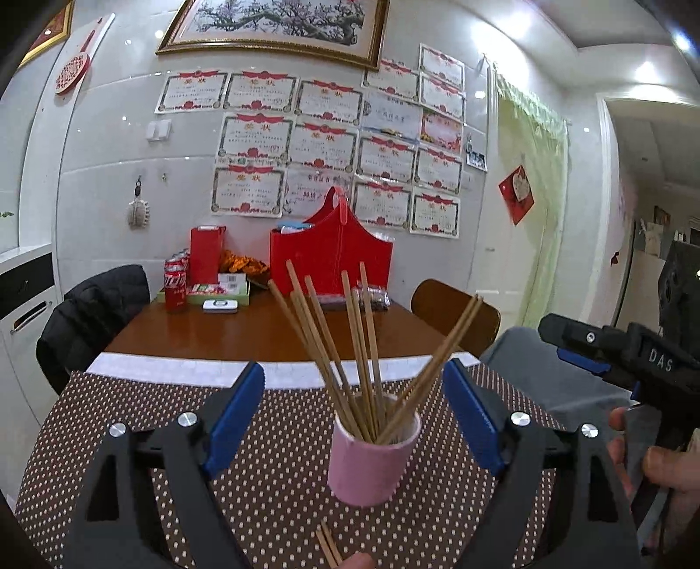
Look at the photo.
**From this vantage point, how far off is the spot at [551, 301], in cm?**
172.5

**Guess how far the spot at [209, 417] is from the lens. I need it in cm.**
7.3

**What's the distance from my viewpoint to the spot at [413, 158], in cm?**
106.2

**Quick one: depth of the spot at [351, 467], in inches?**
8.1

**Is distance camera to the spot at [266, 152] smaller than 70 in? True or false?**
true

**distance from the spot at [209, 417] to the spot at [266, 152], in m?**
1.017

